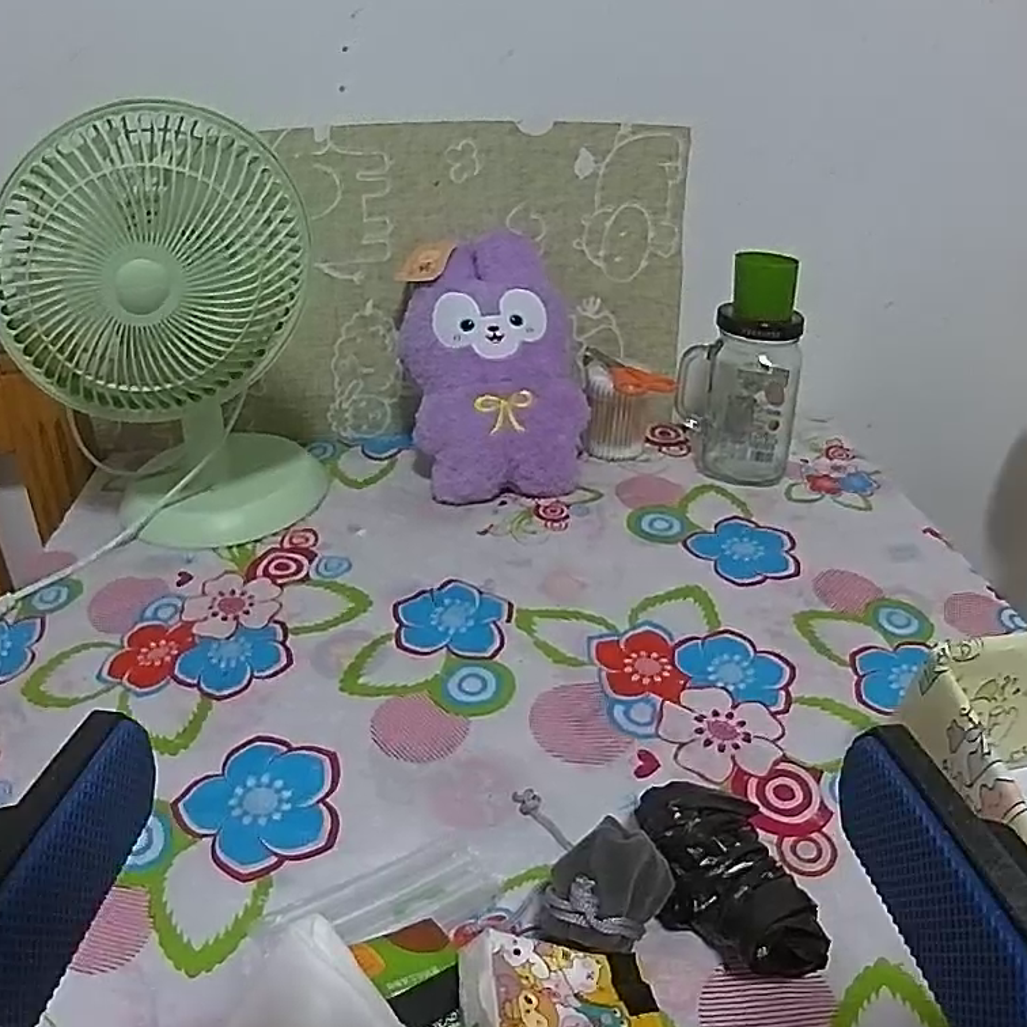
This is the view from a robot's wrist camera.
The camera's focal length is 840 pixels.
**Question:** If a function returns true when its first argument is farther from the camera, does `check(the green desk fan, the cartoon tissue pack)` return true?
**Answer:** yes

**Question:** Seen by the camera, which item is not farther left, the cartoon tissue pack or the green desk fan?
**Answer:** the cartoon tissue pack

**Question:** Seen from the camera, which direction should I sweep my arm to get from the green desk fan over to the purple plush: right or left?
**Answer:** right

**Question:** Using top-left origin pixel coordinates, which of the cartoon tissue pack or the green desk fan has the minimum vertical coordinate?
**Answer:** the green desk fan

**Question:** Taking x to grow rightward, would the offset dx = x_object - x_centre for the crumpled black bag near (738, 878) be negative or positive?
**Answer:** positive

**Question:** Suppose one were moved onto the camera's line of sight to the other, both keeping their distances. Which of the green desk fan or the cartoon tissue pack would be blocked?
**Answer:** the green desk fan

